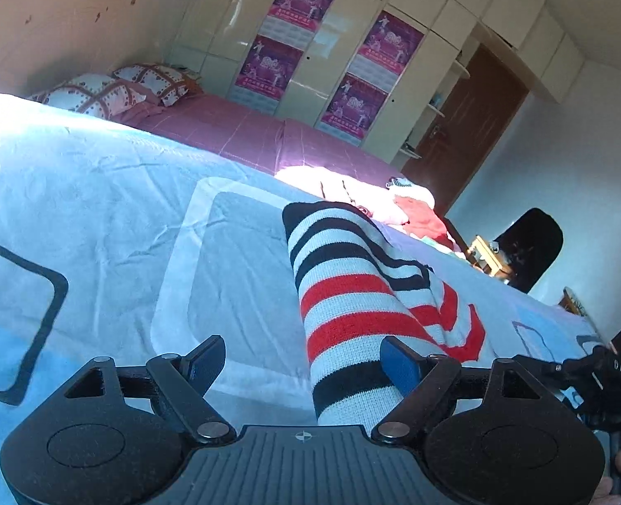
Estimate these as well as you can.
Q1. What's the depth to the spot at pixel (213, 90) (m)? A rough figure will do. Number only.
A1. 2.1

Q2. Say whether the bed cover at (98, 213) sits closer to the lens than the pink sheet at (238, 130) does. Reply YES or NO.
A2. YES

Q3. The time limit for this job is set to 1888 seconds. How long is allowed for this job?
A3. The job is allowed 1888 seconds.

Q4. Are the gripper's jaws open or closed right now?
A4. The gripper is open, with a wide gap between its jaws.

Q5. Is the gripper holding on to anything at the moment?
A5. No, the gripper isn't holding anything.

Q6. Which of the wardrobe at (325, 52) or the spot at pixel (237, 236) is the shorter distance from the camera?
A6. spot at pixel (237, 236)

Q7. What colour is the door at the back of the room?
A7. Dark reddish brown

